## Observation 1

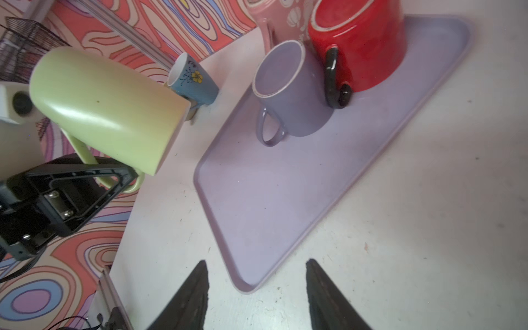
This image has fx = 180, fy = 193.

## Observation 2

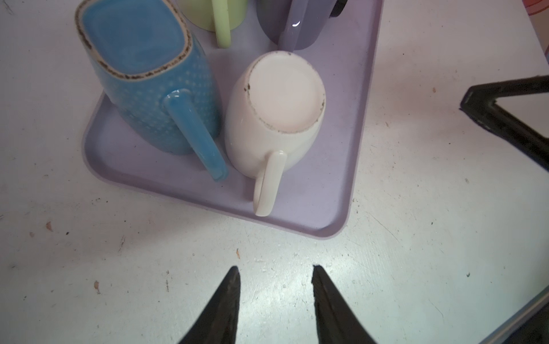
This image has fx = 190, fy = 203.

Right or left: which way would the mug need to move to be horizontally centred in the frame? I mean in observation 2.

right

